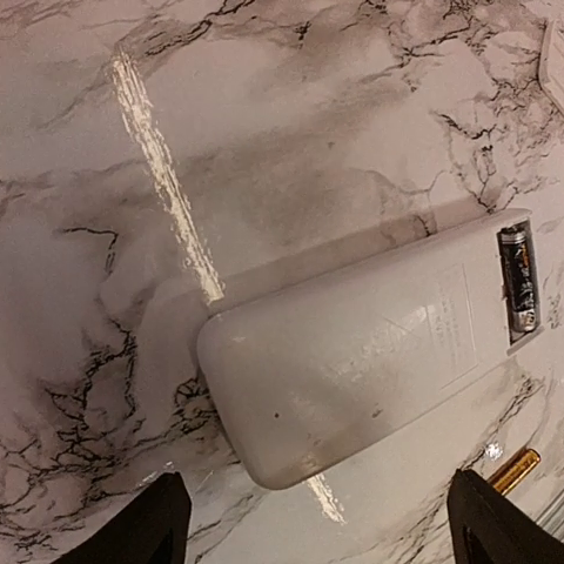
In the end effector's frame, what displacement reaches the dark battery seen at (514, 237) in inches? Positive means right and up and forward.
(+2.8, +2.0, +2.5)
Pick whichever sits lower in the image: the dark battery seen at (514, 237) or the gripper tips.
the gripper tips
